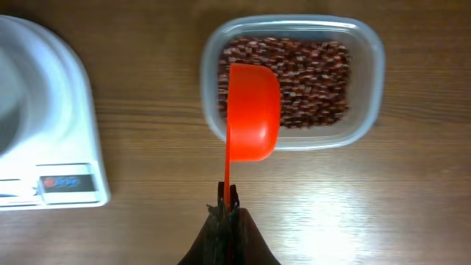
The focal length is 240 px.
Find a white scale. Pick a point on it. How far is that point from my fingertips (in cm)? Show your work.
Where the fingertips would meet: pixel (232, 219), depth ~ 9.5 cm
White scale: pixel (53, 177), depth ~ 28.5 cm
Forward = object depth - fingertip depth = 28.5 - 9.5 = 19.0 cm
Right of the fingertips ~ -21.7 cm
Down from the fingertips ~ 2.0 cm
Distance = sqrt(forward**2 + right**2 + down**2) = sqrt(19.0**2 + (-21.7)**2 + 2.0**2) = 28.9 cm
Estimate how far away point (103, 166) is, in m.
0.298
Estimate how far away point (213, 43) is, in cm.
20.5
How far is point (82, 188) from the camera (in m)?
0.290
